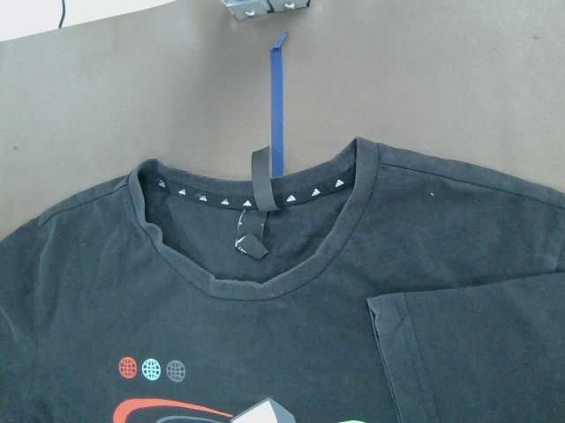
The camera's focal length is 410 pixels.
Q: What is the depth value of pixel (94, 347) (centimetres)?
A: About 35.5cm from the camera.
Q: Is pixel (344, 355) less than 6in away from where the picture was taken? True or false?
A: False.
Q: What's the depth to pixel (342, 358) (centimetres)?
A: It's about 29.6cm away.
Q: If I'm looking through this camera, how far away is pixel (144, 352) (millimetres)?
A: Roughly 342mm.
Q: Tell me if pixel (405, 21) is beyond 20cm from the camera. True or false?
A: True.
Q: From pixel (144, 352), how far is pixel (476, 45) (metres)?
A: approx 0.351m
